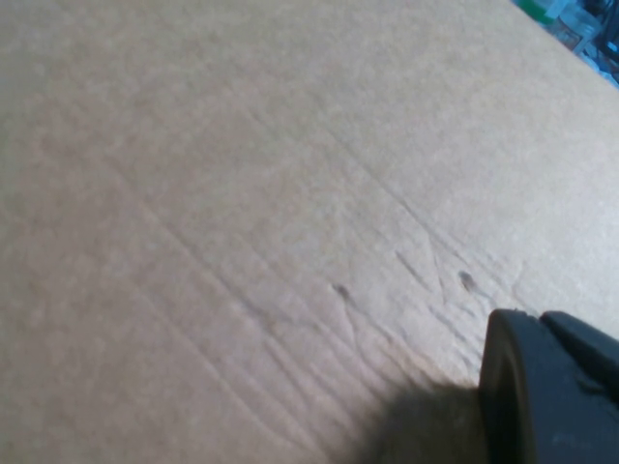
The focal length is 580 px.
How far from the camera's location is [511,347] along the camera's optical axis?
0.10 metres

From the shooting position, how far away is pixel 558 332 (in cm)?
10.9

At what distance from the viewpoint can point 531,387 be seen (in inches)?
3.39

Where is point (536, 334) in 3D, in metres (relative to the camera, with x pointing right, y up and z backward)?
(0.041, -0.017, -0.105)

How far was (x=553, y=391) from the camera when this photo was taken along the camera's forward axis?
0.09 metres

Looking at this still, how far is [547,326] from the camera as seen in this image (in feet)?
0.36

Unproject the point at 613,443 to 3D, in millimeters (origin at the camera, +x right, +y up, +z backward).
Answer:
(38, -25, -73)

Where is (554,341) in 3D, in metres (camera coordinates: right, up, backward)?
(0.044, -0.018, -0.103)

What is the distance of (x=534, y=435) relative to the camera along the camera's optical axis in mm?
74

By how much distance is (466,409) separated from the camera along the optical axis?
0.12 metres

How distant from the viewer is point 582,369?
0.308 feet

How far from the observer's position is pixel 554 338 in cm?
10.4
